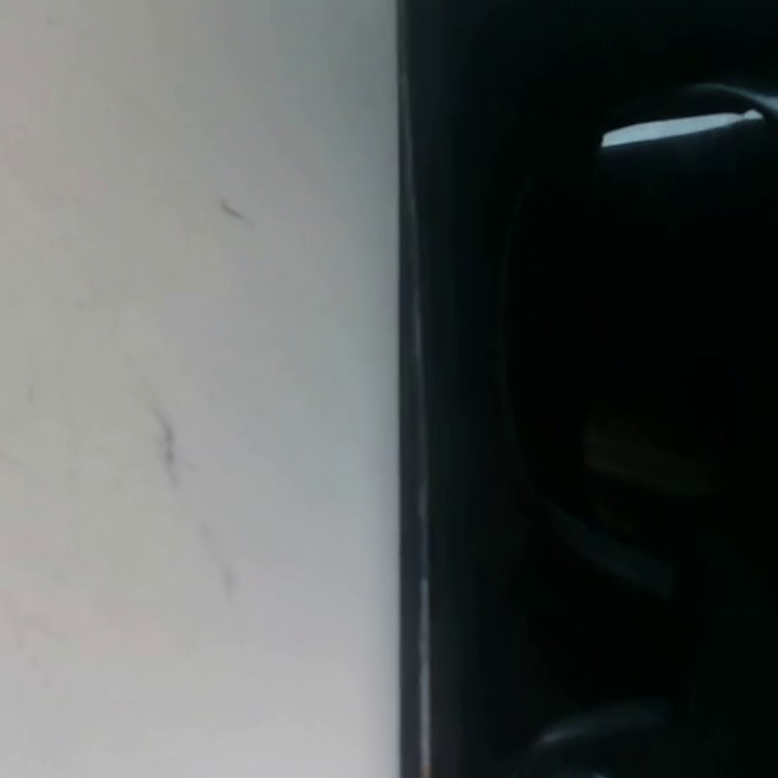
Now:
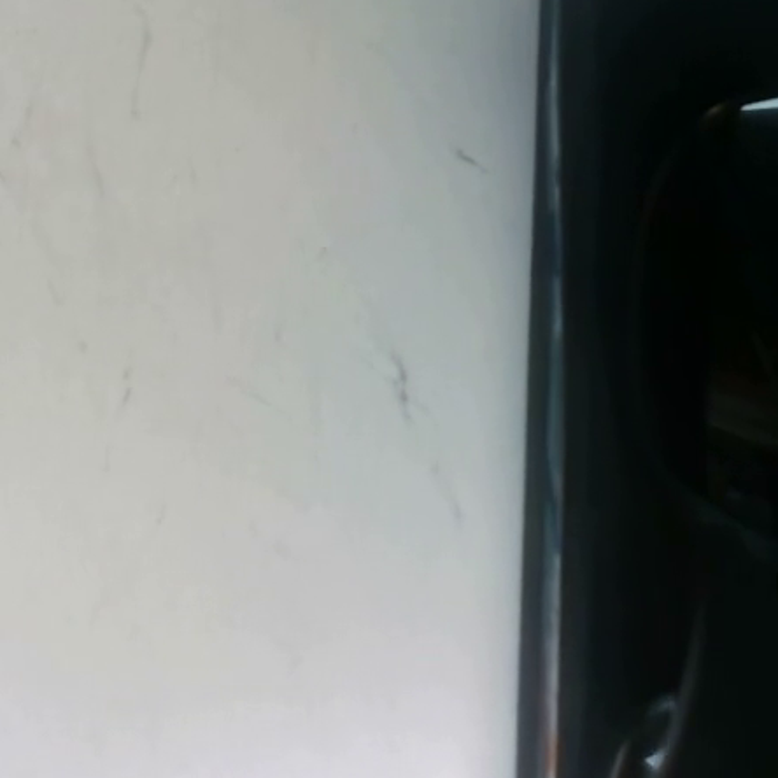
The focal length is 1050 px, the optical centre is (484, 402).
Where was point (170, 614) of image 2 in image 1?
out of view
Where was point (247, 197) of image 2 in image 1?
[10, 243]
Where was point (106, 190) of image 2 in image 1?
out of view
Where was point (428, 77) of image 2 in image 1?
[204, 124]
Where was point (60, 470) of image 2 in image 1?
out of view
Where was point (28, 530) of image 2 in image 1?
out of view
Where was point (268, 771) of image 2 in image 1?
out of view
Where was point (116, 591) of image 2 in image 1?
out of view
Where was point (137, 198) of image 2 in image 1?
out of view
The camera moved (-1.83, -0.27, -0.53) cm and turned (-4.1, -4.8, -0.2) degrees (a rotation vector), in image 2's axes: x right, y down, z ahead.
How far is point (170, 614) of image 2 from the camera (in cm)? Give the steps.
Match in image 1: out of view, so can't triangulate
Depth ≈ 16.7 cm
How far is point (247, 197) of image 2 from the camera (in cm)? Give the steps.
Match in image 1: (10, 243)
Lens distortion: small
Without the rotation = (10, 243) rotated by (4.1, 4.8, 0.2) degrees = (107, 170)
Disparity in x = 107 - 247 = -140 px
Pixels from centre = 107 - 484 = -377 px
Depth = (focal length × move right - pixels from centre × move ahead) / disparity = (1050 × (-1.83) - (-377) × (-0.53)) / (-140) = (-1921.5 - 199.81) / (-140) = -2121.31 / (-140) = 15.2 cm
